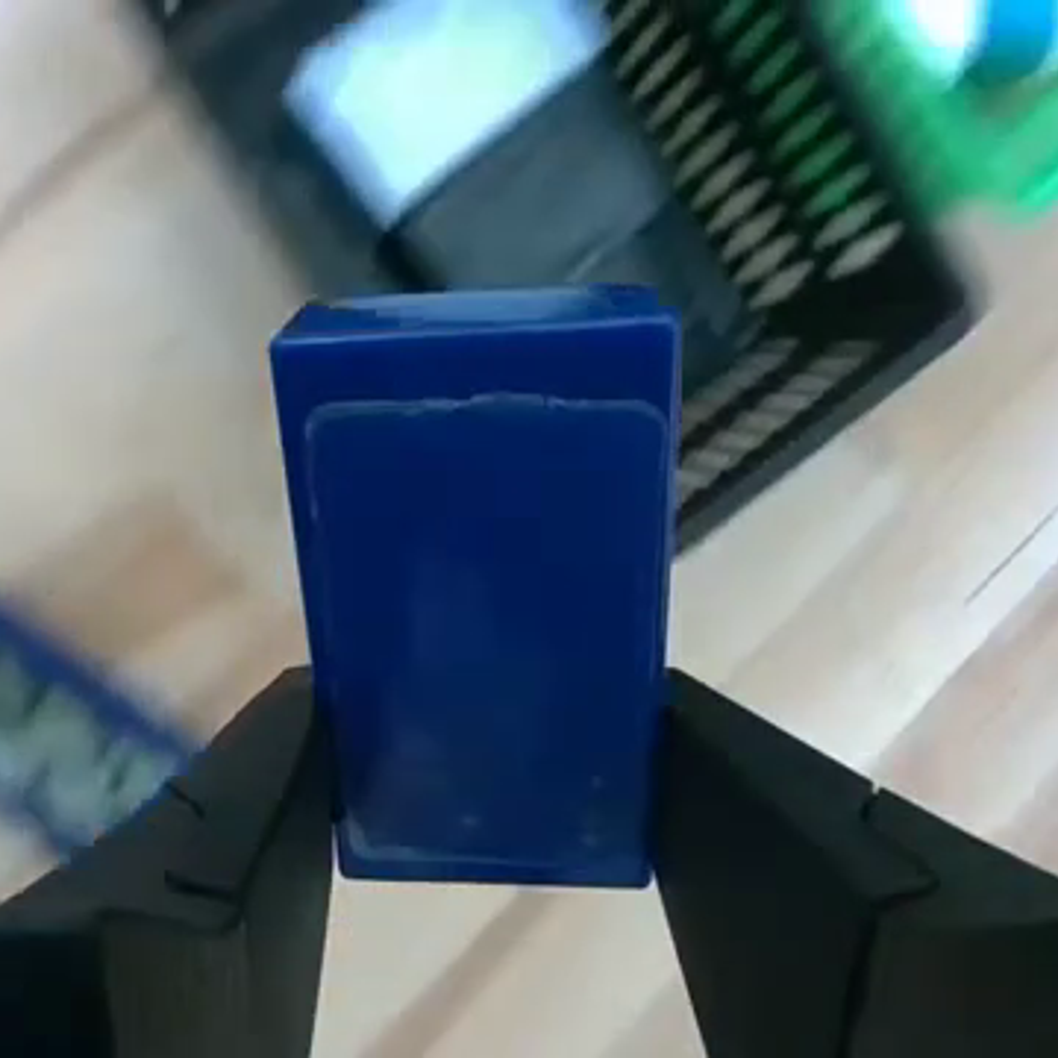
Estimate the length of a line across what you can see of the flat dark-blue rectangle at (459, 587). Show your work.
True size ≈ 3.2 cm
Edge pixels: (301, 587), (665, 587)
Size in pixels = 665 − 301 = 364 px
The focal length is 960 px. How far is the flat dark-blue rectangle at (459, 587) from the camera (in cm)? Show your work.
Depth = focal length × true size ÷ size in pixels = 960 × 3.2 ÷ 364 = 8.4 cm
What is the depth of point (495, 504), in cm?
8.0
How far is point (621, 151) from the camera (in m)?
0.212
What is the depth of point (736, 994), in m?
0.078
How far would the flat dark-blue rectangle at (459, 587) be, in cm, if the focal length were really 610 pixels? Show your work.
Depth = focal length × true size ÷ size in pixels = 610 × 3.2 ÷ 364 = 5.4 cm
